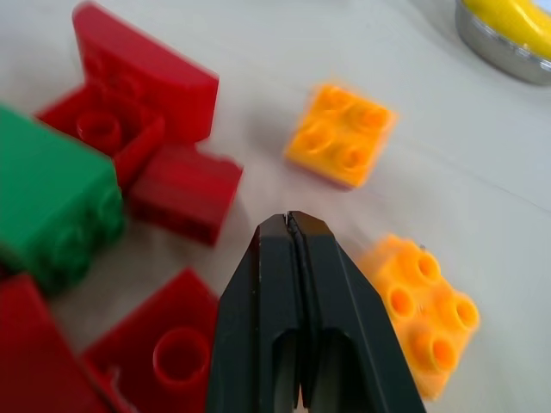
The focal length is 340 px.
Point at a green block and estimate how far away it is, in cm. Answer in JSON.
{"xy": [60, 193], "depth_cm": 8.5}
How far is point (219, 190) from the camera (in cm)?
11.7
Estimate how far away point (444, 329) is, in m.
0.10
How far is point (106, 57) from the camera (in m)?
0.12
